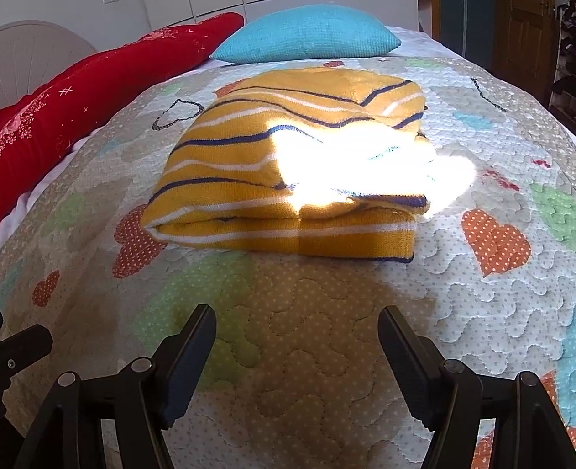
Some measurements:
**Which object has the greater depth, the surface at x=329, y=269 or the turquoise pillow @ x=306, y=34?**
The more distant is the turquoise pillow @ x=306, y=34.

**Given the surface at x=201, y=150 and the heart-patterned quilt @ x=315, y=316, return the one farther from the camera.**
The surface at x=201, y=150 sits farther back.

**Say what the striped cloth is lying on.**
a quilted bedspread

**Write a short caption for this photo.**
Folded striped cloth on a bed

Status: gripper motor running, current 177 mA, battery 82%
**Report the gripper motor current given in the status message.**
177 mA

**Quick one: depth of the surface at x=165, y=321? Give it in inches.**
About 6.3 inches from the camera.

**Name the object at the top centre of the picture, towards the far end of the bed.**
a turquoise pillow

